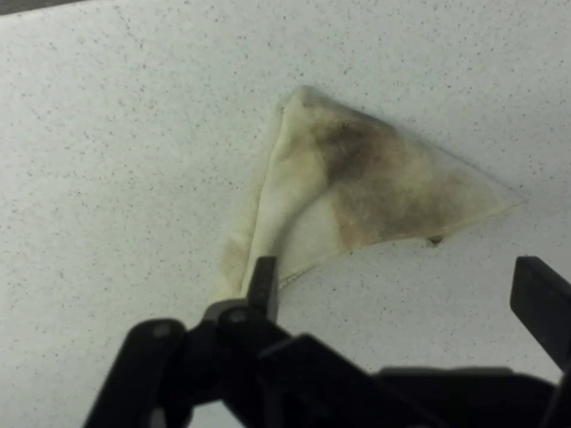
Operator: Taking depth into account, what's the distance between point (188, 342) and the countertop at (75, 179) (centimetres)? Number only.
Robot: 24.9
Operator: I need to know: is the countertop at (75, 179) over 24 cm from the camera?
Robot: yes
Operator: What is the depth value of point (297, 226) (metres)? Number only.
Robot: 0.326
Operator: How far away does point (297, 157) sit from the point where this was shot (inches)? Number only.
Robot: 11.8
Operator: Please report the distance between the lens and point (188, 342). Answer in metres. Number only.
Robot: 0.113
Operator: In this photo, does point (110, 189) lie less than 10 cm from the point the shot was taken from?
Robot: no
